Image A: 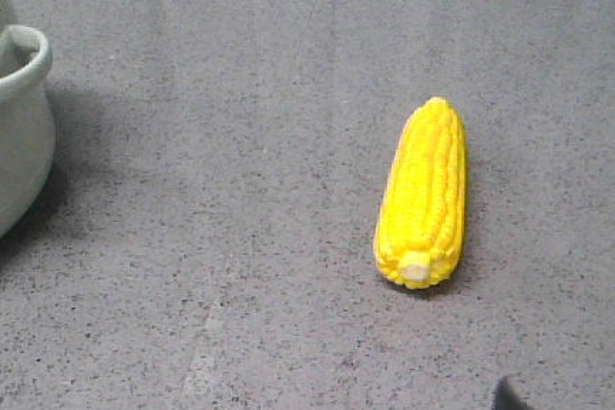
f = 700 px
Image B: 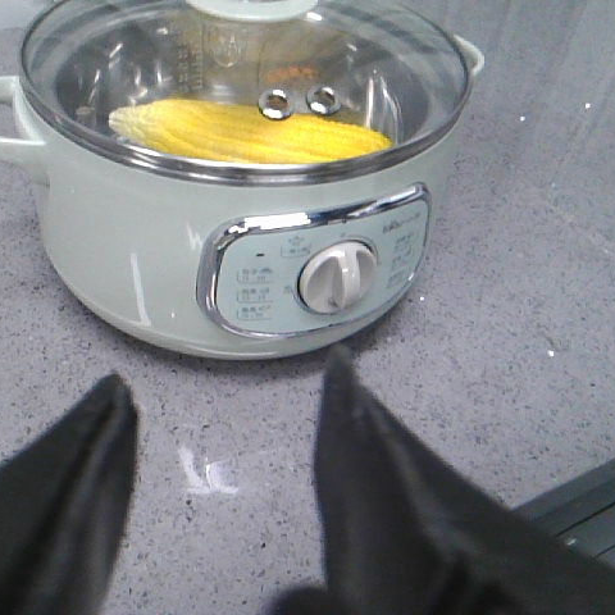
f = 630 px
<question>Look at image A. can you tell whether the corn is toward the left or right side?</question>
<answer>right</answer>
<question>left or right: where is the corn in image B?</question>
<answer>left</answer>
